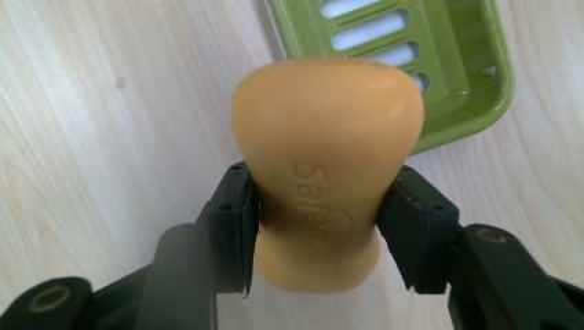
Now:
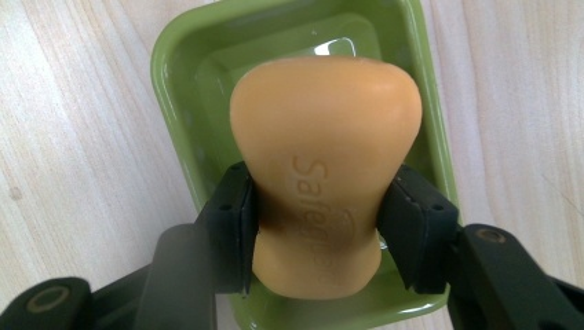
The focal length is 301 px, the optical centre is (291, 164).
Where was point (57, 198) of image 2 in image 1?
[154, 86]
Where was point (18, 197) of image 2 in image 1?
[123, 86]
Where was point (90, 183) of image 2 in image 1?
[181, 71]
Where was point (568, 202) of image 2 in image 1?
out of view
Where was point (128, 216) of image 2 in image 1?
[213, 98]
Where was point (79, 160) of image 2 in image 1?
[172, 51]
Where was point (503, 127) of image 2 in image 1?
out of view
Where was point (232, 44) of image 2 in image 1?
out of view
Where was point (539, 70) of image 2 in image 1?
out of view
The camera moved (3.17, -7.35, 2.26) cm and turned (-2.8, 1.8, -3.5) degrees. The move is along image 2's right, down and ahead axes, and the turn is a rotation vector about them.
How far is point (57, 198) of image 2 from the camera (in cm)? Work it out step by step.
Match in image 1: (154, 86)
Lens distortion: small
Corrected for the turn = (154, 86) rotated by (2.8, -1.8, 3.5) degrees = (146, 60)
Disparity in y = 60 - 198 = -138 px
Pixels from centre = 60 - 164 = -104 px
Depth = (focal length * move down - pixels from centre * move ahead) / disparity = (301 * (-7.35) - (-104) * 2.26) / (-138) = (-2212.35 - (-235.04)) / (-138) = -1977.31 / (-138) = 14.3 cm
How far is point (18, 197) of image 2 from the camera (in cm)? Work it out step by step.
Match in image 1: (123, 86)
Lens distortion: small
Corrected for the turn = (123, 86) rotated by (2.8, -1.8, 3.5) degrees = (113, 58)
Disparity in y = 58 - 197 = -139 px
Pixels from centre = 58 - 164 = -106 px
Depth = (focal length * move down - pixels from centre * move ahead) / disparity = (301 * (-7.35) - (-106) * 2.26) / (-139) = (-2212.35 - (-239.56)) / (-139) = -1972.79 / (-139) = 14.2 cm
